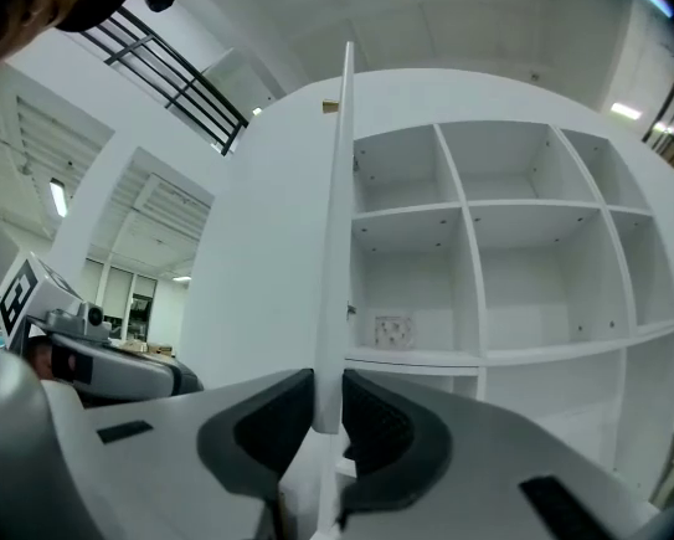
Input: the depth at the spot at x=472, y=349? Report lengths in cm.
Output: It's about 30.4 centimeters away.
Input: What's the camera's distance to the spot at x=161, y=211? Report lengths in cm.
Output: Around 174.6 centimeters.
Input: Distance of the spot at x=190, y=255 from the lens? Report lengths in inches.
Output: 117.7 inches.
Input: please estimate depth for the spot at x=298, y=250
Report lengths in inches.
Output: The camera is 31.3 inches from the spot at x=298, y=250.
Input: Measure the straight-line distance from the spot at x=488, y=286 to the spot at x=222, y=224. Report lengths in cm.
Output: roughly 151.4 centimeters
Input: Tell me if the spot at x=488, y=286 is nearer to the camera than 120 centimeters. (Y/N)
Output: Y.
